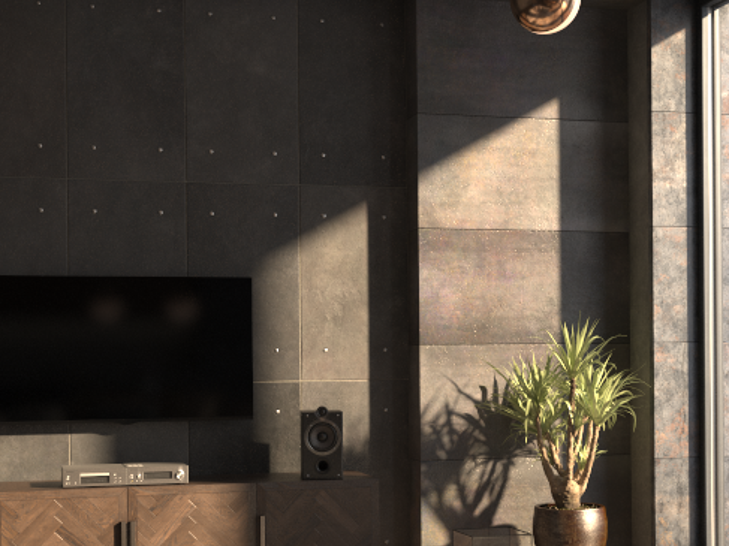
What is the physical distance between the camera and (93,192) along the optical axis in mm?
6635

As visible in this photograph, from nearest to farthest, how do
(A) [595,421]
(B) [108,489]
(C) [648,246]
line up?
(B) [108,489] → (A) [595,421] → (C) [648,246]

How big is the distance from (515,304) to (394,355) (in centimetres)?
69

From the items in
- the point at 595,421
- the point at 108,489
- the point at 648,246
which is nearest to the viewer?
the point at 108,489

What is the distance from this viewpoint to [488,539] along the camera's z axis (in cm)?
407

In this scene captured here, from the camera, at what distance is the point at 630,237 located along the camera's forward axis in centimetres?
714

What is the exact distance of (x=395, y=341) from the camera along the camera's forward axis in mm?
6988

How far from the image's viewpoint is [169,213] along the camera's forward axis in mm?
6723

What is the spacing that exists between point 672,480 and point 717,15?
240 centimetres

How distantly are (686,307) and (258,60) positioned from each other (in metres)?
2.56

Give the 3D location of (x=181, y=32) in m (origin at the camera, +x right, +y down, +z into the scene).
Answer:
(-0.92, -1.21, 6.80)

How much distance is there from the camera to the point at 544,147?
7.06 meters

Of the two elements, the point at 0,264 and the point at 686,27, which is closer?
the point at 0,264

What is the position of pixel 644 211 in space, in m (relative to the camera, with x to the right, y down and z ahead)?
(1.48, -0.32, 6.99)

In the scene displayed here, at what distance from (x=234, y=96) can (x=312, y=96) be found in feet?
1.34

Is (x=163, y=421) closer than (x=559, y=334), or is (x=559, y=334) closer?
(x=163, y=421)

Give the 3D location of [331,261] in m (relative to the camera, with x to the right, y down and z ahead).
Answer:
(-0.17, -0.06, 6.92)

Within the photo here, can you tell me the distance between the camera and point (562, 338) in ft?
23.0

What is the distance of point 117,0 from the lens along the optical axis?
6.73 m

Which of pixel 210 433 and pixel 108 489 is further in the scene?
pixel 210 433

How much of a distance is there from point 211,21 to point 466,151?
1.46 m

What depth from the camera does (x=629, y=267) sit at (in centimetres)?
715

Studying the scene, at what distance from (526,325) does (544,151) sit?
3.05 ft
